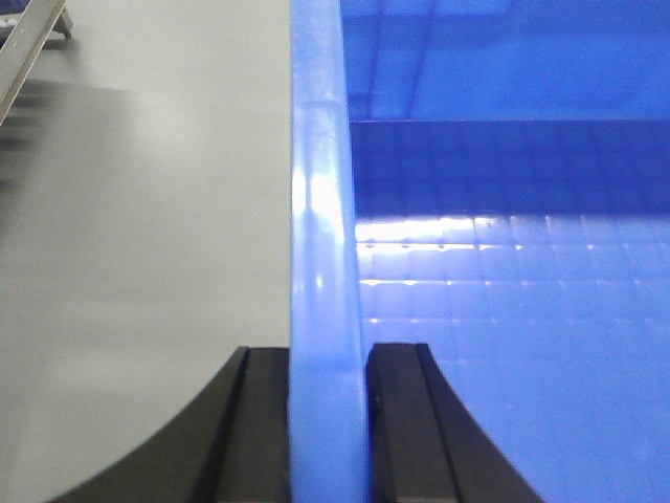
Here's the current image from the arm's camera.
Is the blue bin at column 503, row 315 less than 16 cm from the camera? Answer: Nope
Between the point at column 333, row 337 and the blue bin at column 503, row 315, how far is it, in centimeters? No need to be exact. Answer: 20 cm
How far is the point at column 327, row 413 from me, looking through this camera, in centimeters? No need to be exact. Answer: 9 cm
Say the depth of the point at column 271, row 429. In centimeters, please. No need to be exact. Answer: 9 cm
Tell me the distance between the point at column 271, row 429 and the point at column 327, row 413. In centimeters, please. No need to be exact. Answer: 1 cm
How far would I have to move to get from the point at column 466, row 261 to the point at column 363, row 321 in a straight line, in centimeters? No need to be exact. Answer: 7 cm
